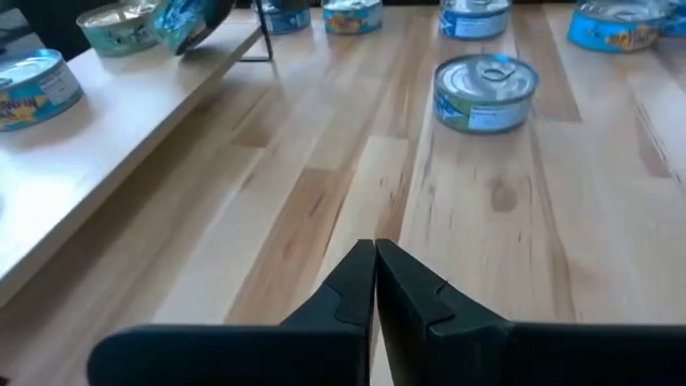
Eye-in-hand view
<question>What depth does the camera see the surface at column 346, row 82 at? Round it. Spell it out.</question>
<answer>Thirty-eight centimetres</answer>
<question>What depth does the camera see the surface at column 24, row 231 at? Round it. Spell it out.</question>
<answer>Twenty centimetres</answer>
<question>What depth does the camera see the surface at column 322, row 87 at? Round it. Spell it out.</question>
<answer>Thirty-eight centimetres</answer>
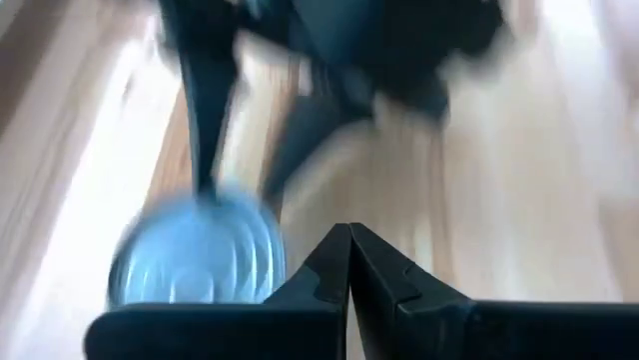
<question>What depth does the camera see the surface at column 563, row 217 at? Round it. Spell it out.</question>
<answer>Eighteen centimetres</answer>
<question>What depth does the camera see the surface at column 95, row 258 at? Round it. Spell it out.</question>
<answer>Nineteen centimetres</answer>
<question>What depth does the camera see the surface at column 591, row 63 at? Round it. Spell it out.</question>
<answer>Twenty-two centimetres</answer>
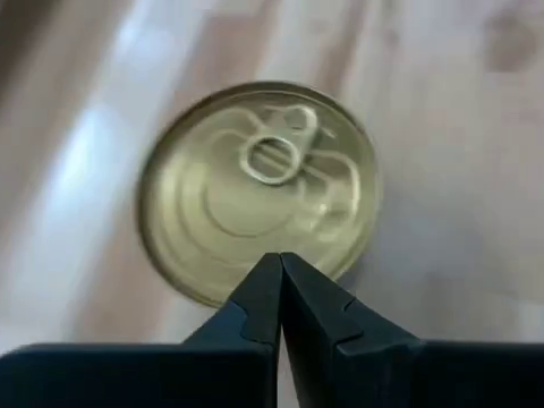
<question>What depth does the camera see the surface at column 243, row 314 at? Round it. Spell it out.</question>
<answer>Seven centimetres</answer>
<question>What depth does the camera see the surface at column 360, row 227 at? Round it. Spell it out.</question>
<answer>Twelve centimetres</answer>
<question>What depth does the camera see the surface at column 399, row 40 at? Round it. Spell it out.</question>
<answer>Seventeen centimetres</answer>
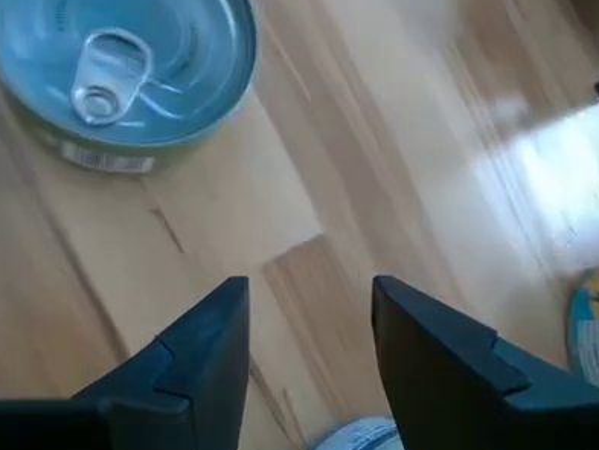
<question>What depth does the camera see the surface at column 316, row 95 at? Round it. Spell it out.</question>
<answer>Twenty-one centimetres</answer>
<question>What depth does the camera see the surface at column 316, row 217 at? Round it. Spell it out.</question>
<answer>Twenty centimetres</answer>
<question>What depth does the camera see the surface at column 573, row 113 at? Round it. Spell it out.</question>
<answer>Twenty-nine centimetres</answer>
